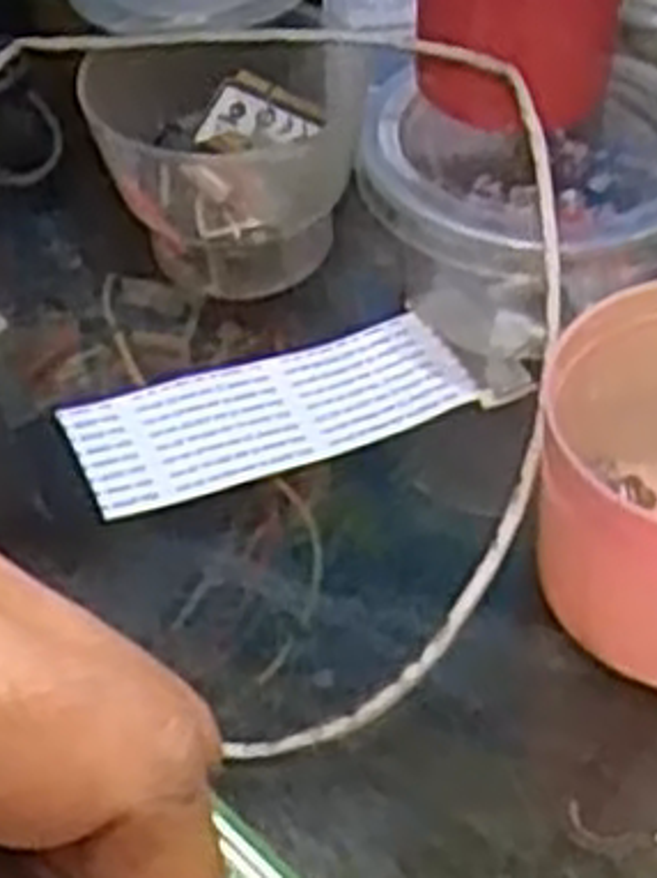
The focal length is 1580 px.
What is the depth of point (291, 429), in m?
0.34
